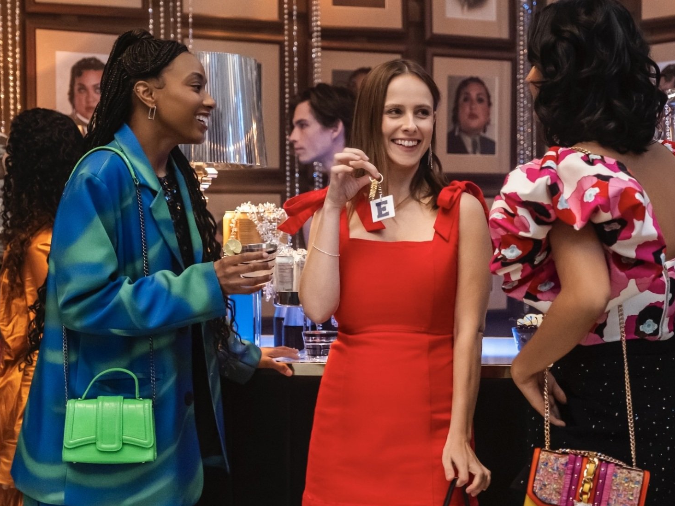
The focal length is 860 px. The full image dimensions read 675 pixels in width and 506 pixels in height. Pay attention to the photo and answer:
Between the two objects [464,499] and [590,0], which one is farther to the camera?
[464,499]

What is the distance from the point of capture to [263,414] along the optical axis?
2676mm

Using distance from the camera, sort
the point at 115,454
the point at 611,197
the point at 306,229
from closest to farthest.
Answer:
the point at 611,197 < the point at 115,454 < the point at 306,229

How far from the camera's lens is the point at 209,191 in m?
5.13

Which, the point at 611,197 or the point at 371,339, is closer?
the point at 611,197

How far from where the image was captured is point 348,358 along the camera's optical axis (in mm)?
2035

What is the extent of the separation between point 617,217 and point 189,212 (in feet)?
3.59

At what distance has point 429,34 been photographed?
5.26m

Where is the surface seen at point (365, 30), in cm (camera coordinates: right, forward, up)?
(17, 525, 136)

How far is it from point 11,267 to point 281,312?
0.86 metres

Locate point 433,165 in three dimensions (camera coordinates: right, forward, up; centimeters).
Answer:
(24, 216, 22)

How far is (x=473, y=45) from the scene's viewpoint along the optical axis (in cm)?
531

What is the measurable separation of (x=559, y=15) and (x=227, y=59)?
1.83 metres

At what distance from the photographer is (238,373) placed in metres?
2.52

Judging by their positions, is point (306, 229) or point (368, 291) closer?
point (368, 291)

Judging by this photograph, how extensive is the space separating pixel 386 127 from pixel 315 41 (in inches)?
131

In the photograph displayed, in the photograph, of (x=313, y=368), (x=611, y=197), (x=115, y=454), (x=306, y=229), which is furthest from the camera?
(x=306, y=229)

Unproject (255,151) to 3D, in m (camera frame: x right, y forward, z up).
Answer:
(-0.31, 3.33, 0.39)

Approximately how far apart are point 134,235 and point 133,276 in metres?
0.09

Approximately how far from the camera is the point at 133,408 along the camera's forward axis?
190 cm

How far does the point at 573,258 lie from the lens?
4.87 feet

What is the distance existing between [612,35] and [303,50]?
388 centimetres

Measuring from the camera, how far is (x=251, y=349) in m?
2.52
